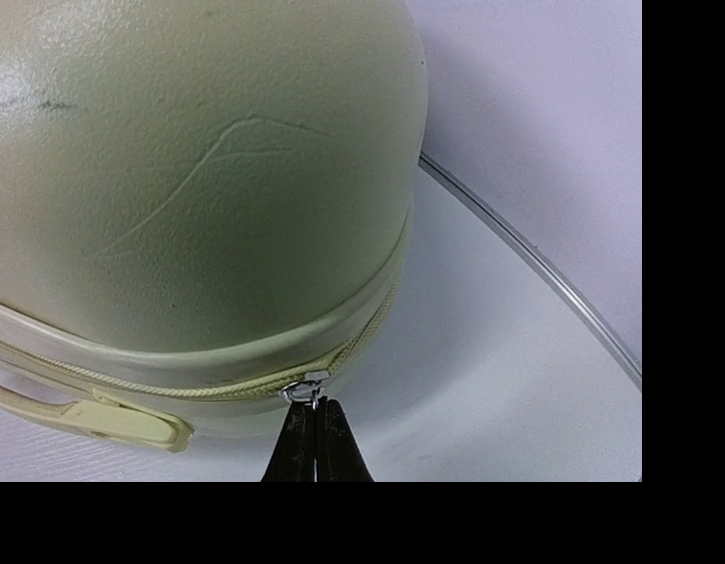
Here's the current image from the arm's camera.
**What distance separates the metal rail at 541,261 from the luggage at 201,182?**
14 inches

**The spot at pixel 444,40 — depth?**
13 inches

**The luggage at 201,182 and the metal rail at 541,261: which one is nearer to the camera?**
the luggage

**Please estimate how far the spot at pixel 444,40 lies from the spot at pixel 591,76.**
7 inches

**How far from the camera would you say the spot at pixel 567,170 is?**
10 inches

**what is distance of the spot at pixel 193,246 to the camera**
2 inches

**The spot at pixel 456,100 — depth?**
14 inches

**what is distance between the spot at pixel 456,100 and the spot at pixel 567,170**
6 inches

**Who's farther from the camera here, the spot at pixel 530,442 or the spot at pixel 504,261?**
the spot at pixel 504,261

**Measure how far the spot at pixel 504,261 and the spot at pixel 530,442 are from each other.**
7 inches

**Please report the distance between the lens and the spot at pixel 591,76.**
8 inches

